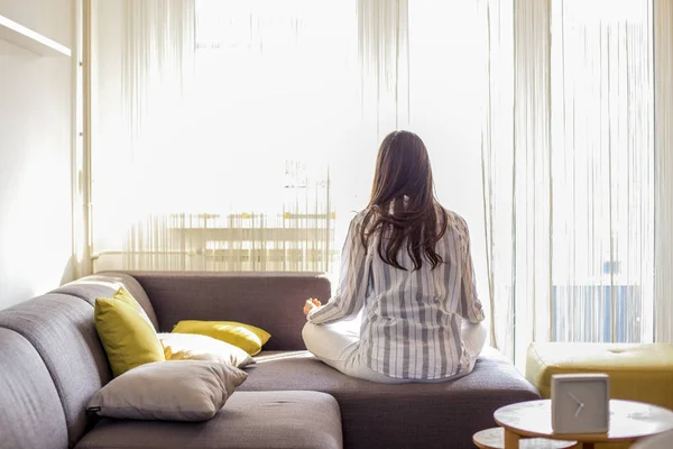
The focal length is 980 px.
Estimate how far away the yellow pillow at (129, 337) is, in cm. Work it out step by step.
Edges: (98, 298), (124, 373)
True size ≈ 25.4 cm
Apparent size = √((124 - 98)² + (373 - 298)²) = 79 px
Distance = focal length · true size / apparent size = 980 · 25.4 / 79 = 315.1 cm
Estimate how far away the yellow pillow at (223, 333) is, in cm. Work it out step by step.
Edges: (179, 321), (263, 346)
True size ≈ 35.4 cm
Apparent size = √((263 - 179)² + (346 - 321)²) = 88 px
Distance = focal length · true size / apparent size = 980 · 35.4 / 88 = 394.2 cm
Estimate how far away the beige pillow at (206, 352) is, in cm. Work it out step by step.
Edges: (163, 346), (253, 357)
True size ≈ 32.8 cm
Apparent size = √((253 - 163)² + (357 - 346)²) = 91 px
Distance = focal length · true size / apparent size = 980 · 32.8 / 91 = 353.2 cm
